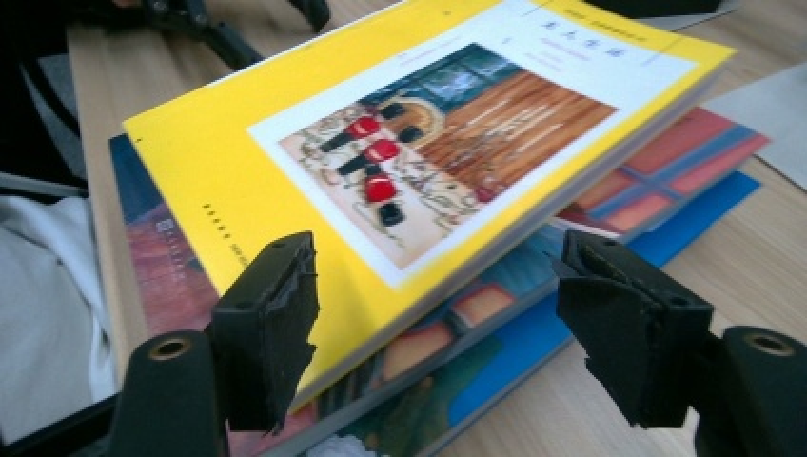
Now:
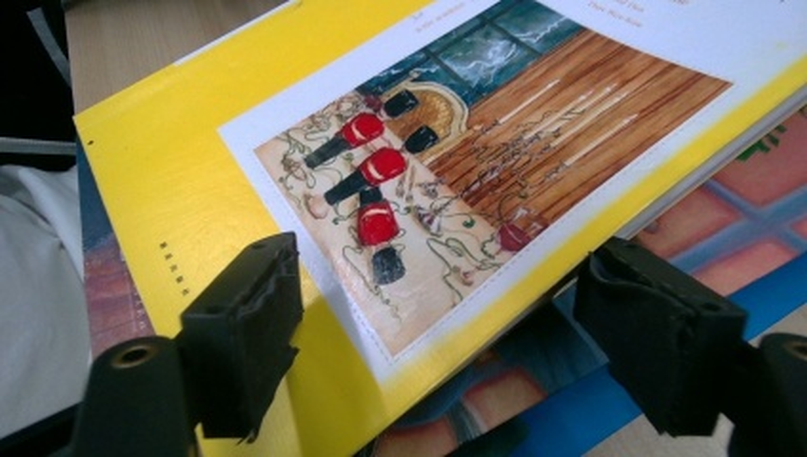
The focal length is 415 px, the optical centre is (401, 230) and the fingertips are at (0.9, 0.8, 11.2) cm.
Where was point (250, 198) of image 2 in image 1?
[275, 174]
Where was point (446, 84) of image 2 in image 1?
[426, 99]
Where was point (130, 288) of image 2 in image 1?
[169, 249]
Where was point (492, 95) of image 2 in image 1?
[461, 107]
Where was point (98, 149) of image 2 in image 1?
[145, 144]
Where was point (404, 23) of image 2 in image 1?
[392, 60]
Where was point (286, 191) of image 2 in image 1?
[306, 168]
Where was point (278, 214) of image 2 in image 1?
[300, 183]
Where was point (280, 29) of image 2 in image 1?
[294, 63]
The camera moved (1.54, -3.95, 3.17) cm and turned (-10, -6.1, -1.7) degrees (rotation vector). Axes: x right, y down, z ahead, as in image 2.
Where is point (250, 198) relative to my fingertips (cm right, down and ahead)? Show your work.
Same point in image 1: (275, 174)
Lens distortion: small
Without the rotation = (275, 174) rotated by (10, 6.1, 1.7) degrees = (321, 97)
Disparity in y = 97 - 198 = -101 px
Pixels from centre = 97 - 230 = -133 px
Depth = (focal length * move down - pixels from centre * move ahead) / disparity = (415 * (-3.95) - (-133) * 3.17) / (-101) = (-1639.25 - (-421.61)) / (-101) = -1217.64 / (-101) = 12.1 cm
Right of the camera = (x - centre x) * depth / focal length = (250 - 401) * 12.1 / 415 = -4.4 cm
Down from the camera = (y - centre y) * depth / focal length = (198 - 230) * 12.1 / 415 = -0.9 cm
From the fingertips = (right, down, depth) - fingertips = (-4.4, -0.9, 12.1) - (0.9, 0.8, 11.2) = (-5.3, -1.7, 0.9) cm
Between the fingers? no
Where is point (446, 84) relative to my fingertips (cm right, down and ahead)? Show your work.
Same point in image 1: (426, 99)
Lens distortion: small
Without the rotation = (426, 99) rotated by (10, 6.1, 1.7) degrees = (480, 13)
Disparity in y = 13 - 84 = -71 px
Pixels from centre = 13 - 230 = -217 px
Depth = (focal length * move down - pixels from centre * move ahead) / disparity = (415 * (-3.95) - (-217) * 3.17) / (-71) = (-1639.25 - (-687.89)) / (-71) = -951.36 / (-71) = 13.4 cm
Right of the camera = (x - centre x) * depth / focal length = (446 - 401) * 13.4 / 415 = 1.5 cm
Down from the camera = (y - centre y) * depth / focal length = (84 - 230) * 13.4 / 415 = -4.7 cm
From the fingertips = (right, down, depth) - fingertips = (1.5, -4.7, 13.4) - (0.9, 0.8, 11.2) = (0.6, -5.5, 2.2) cm
Between the fingers? no
